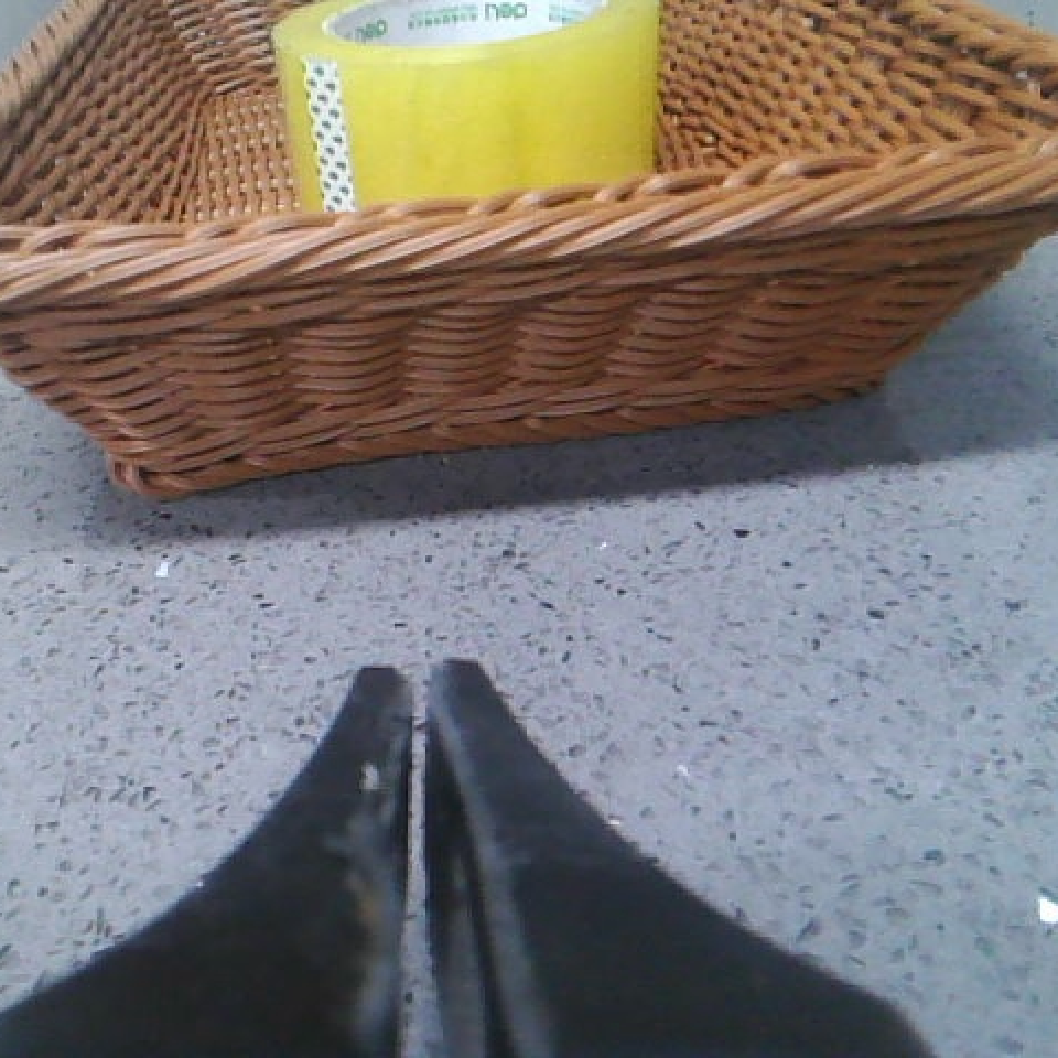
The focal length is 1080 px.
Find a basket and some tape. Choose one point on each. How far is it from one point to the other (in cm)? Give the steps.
Basket: pixel (477, 331), depth ≈ 19.9 cm
Tape: pixel (463, 100), depth ≈ 27.3 cm
Offset across the image ≈ 6.8 cm
Depth offset = 27.3 − 19.9 = 7.4 cm
Distance = √(offset across the image² + depth offset²) = √(6.8² + 7.4²) = 10.0 cm
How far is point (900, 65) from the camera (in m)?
0.267
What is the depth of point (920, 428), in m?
0.234
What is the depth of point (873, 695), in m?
0.176
